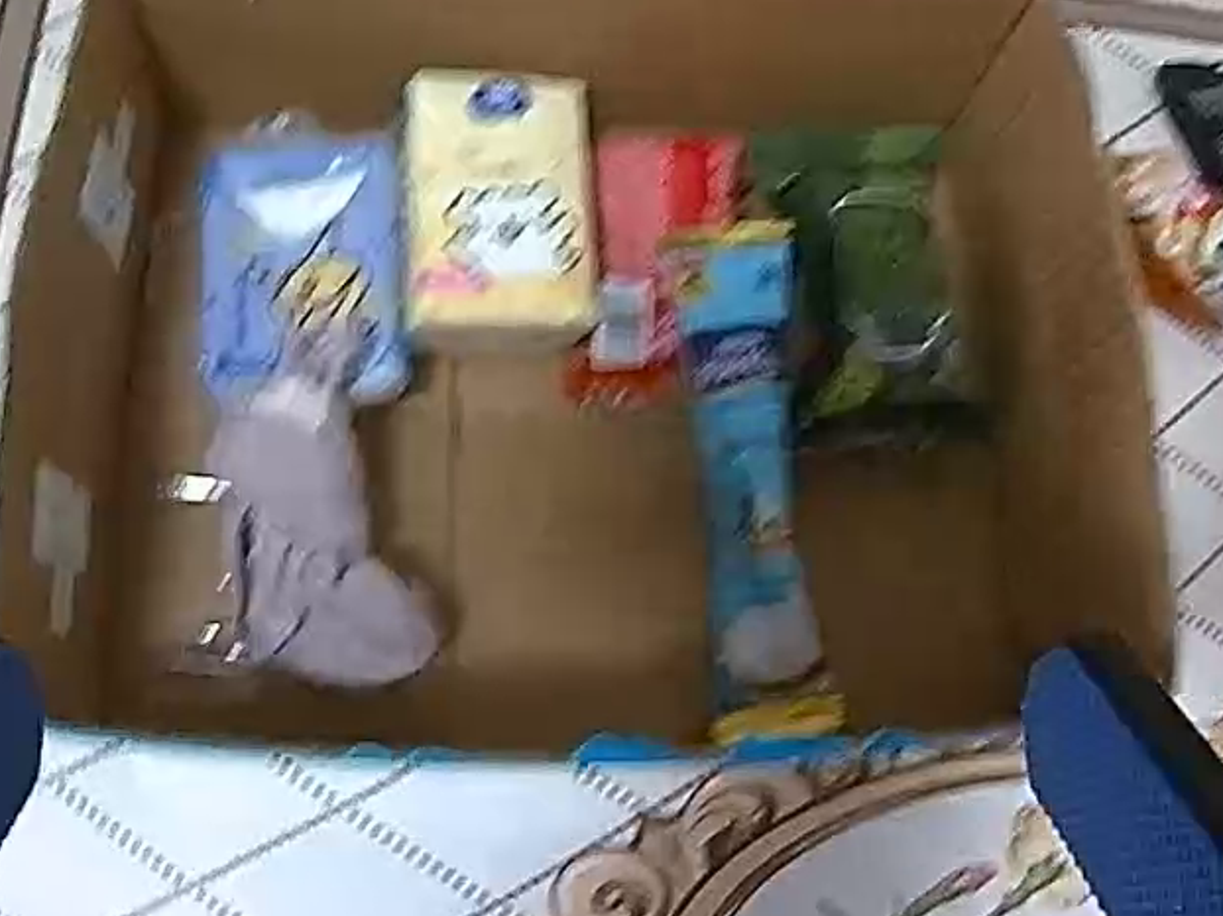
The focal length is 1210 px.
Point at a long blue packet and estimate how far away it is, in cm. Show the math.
Pixel: (756, 484)
Opposite edges: (729, 228), (781, 734)
Apparent span = √((781 - 729)² + (734 - 228)²) = 509 px
Actual span ≈ 16.9 cm
Depth = focal length · actual span / apparent span = 1210 · 16.9 / 509 = 40.2 cm
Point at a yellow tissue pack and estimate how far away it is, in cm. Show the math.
Pixel: (500, 209)
Opposite edges: (405, 210), (594, 202)
Apparent span = √((594 - 405)² + (210 - 202)²) = 189 px
Actual span ≈ 6.4 cm
Depth = focal length · actual span / apparent span = 1210 · 6.4 / 189 = 41.0 cm
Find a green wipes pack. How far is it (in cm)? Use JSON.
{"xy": [873, 278], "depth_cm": 39.2}
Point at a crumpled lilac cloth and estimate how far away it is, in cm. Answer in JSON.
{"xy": [313, 543], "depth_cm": 35.2}
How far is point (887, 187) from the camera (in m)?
0.406
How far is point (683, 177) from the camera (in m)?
0.426
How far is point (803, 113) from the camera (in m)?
0.456
